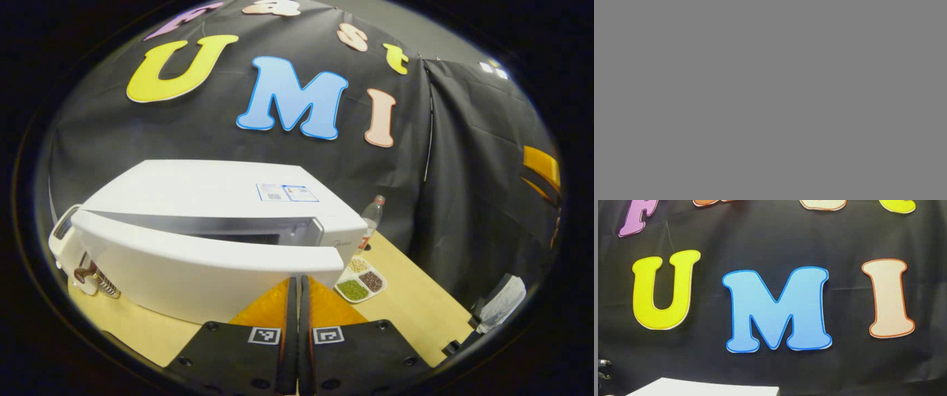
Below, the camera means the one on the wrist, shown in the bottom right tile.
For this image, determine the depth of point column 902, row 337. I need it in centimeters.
roughly 60.5 centimeters
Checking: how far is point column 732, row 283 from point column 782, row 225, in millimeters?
roughly 278 millimeters
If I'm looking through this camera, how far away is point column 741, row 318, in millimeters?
roughly 684 millimeters
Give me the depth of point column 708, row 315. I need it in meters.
roughly 0.696 meters
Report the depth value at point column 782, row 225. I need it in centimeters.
roughly 70.7 centimeters
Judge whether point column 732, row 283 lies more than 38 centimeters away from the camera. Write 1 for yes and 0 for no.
1
